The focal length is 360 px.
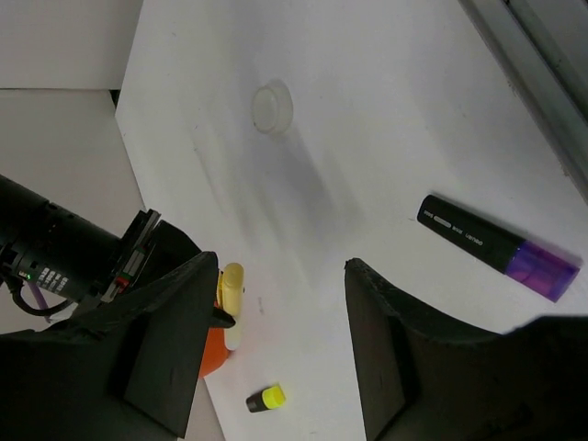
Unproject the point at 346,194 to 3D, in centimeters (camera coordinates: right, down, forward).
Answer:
(5.0, -2.8, 34.5)

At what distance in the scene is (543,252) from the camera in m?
0.22

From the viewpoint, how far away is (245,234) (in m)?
0.50

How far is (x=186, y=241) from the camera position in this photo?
27.9cm

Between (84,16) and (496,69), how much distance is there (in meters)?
0.73

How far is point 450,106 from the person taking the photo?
0.26 metres

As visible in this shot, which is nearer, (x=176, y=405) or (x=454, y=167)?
(x=176, y=405)

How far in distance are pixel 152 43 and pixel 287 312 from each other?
20.03 inches

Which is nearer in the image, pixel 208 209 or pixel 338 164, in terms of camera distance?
pixel 338 164

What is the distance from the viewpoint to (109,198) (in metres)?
0.76

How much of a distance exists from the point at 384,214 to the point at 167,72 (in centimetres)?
46.3

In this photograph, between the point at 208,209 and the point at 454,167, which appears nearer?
the point at 454,167

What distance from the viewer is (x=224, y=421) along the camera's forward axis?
26.71 inches

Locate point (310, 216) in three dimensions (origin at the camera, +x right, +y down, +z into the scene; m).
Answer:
(0.017, -0.008, 0.389)

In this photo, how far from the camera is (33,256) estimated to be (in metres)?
0.23

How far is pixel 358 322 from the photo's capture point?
11.6 cm

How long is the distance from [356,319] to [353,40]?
26.7cm

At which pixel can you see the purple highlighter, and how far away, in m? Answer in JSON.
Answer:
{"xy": [496, 248], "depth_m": 0.235}
